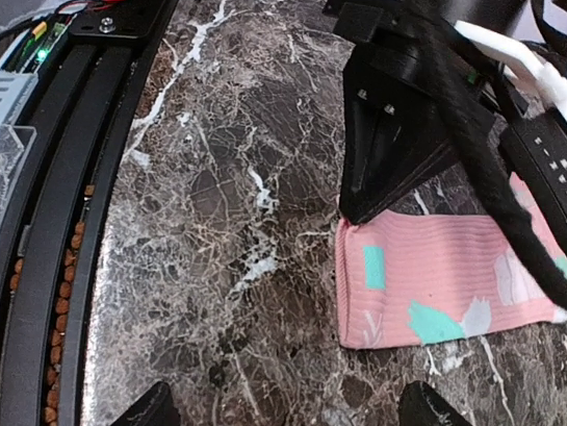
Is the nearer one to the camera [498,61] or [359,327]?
[498,61]

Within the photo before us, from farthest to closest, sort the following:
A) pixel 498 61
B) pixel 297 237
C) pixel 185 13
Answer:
pixel 185 13 > pixel 297 237 > pixel 498 61

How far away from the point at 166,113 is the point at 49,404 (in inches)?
7.07

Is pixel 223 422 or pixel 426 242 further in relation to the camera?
pixel 426 242

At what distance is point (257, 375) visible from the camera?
151 millimetres

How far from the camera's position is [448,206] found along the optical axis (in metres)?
0.243

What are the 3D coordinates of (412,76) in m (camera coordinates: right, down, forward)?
(0.049, -0.052, 0.123)

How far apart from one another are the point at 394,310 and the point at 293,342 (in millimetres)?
57

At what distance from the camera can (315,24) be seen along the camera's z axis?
33.1 centimetres

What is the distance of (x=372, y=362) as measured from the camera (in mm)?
168

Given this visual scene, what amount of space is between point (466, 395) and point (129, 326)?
186 millimetres

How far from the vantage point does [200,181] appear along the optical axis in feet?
0.642

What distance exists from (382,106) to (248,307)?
0.112m

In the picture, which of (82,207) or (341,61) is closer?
(82,207)

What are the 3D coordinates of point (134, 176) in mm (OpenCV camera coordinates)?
(-83, -20, 186)

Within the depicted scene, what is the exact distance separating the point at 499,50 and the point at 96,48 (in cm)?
26.7

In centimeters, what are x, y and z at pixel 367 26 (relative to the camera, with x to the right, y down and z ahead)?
(3.3, -7.4, 12.5)

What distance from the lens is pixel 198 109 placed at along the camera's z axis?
0.224 m

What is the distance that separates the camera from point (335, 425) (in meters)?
0.147

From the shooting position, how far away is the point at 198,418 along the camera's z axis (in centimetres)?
13.4

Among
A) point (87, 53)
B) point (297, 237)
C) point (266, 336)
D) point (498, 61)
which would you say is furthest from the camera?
point (87, 53)

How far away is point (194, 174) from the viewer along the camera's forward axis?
19.7 cm

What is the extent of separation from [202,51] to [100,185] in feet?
0.469
